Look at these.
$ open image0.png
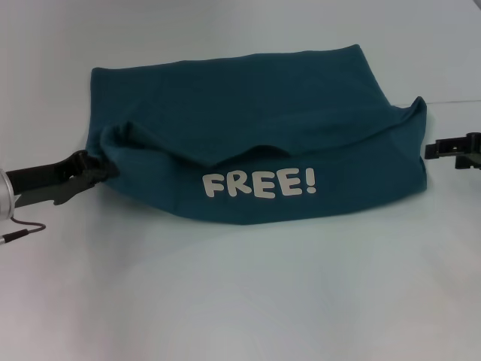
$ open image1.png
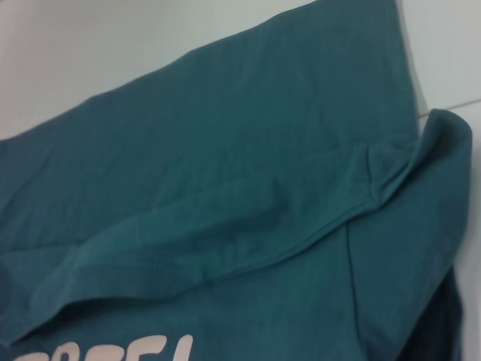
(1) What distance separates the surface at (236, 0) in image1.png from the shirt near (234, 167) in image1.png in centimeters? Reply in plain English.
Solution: The shirt near (234, 167) in image1.png lies at a distance from the surface at (236, 0) in image1.png of about 24.6 cm.
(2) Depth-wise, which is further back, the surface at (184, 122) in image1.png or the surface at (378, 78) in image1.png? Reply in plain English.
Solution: Checking the surface at (184, 122) in image1.png against the surface at (378, 78) in image1.png, the farther from the camera turns out to be the surface at (184, 122) in image1.png.
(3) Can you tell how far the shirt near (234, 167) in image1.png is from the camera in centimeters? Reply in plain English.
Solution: The shirt near (234, 167) in image1.png lies at roughly 42.3 cm from the camera.
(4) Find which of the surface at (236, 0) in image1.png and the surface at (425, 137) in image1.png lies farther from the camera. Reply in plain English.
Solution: When the surface at (236, 0) in image1.png and the surface at (425, 137) in image1.png are compared by camera distance, the farther is the surface at (236, 0) in image1.png.
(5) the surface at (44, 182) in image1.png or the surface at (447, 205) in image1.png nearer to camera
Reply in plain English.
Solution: Of the surface at (44, 182) in image1.png and the surface at (447, 205) in image1.png, the one in front from the camera's view is the surface at (447, 205) in image1.png.
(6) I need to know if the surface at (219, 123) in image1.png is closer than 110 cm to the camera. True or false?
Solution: true
